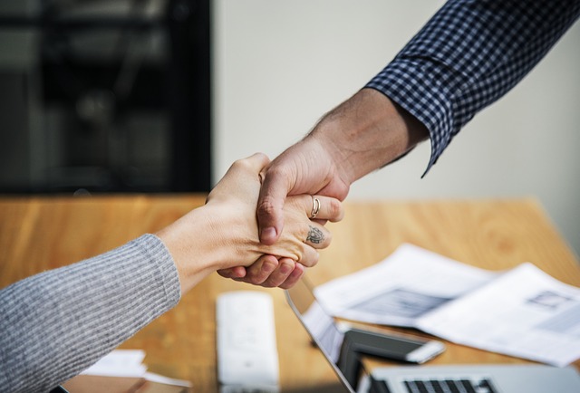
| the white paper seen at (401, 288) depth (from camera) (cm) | 186 |
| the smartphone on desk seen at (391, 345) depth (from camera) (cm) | 169 |
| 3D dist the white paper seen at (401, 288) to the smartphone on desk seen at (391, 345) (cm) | 18 |
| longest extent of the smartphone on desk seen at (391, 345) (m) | 0.12 |
